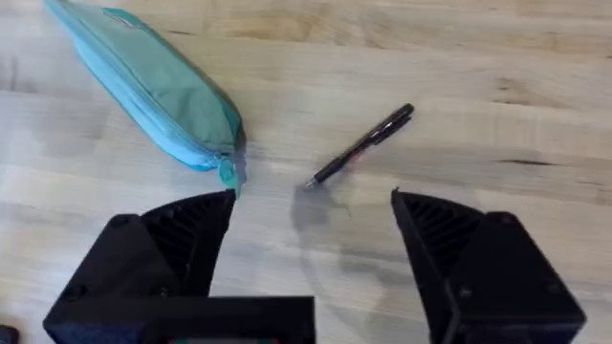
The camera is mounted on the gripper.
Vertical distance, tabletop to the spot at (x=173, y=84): 71mm
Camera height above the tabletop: 383mm
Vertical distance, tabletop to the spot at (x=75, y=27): 98mm
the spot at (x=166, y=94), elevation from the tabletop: 82mm
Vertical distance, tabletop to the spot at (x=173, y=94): 77mm
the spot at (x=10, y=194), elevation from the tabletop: 0mm
